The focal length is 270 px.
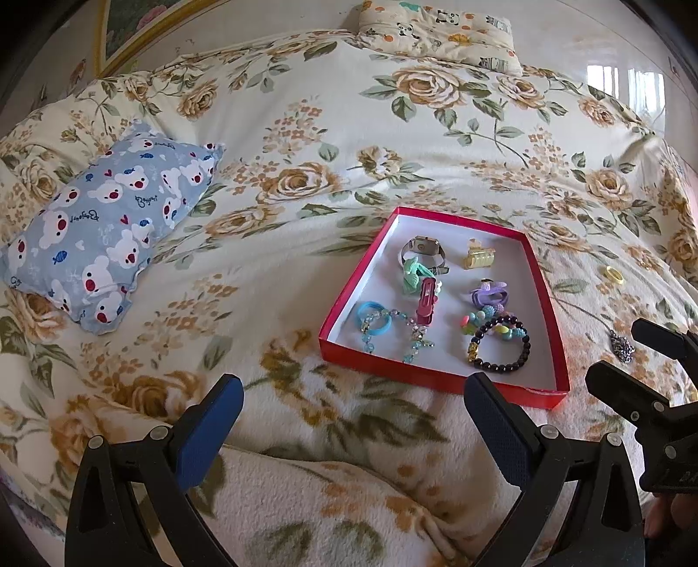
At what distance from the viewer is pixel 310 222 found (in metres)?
0.494

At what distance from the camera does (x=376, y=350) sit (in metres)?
0.255

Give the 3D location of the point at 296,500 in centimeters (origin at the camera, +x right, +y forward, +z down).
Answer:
(-4.0, 15.3, 14.8)

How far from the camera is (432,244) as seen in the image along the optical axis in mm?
370

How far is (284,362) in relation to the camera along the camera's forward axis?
25.7cm

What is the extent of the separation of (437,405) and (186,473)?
20.4 centimetres

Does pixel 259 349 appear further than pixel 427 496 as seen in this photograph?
Yes

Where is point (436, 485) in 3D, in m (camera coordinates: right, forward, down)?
(0.065, 0.165, 0.146)

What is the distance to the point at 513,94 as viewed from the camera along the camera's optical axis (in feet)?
1.612

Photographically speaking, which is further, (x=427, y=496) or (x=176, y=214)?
(x=176, y=214)

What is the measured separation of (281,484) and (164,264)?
487mm

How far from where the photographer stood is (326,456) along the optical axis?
199 millimetres

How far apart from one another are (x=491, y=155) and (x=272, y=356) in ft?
2.267

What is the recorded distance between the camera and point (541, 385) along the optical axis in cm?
20.1

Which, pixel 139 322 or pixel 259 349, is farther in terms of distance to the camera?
pixel 139 322

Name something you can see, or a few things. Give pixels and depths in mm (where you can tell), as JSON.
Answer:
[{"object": "red box lid", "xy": [541, 279], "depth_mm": 290}, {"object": "blue bear-print pillow", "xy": [104, 227]}, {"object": "yellow ring", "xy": [614, 274]}, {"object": "black bead bracelet", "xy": [506, 349]}, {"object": "watch", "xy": [422, 249]}, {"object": "yellow clip", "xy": [478, 257], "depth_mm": 342}]

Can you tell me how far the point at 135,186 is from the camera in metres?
0.393

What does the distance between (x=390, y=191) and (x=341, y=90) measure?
299mm
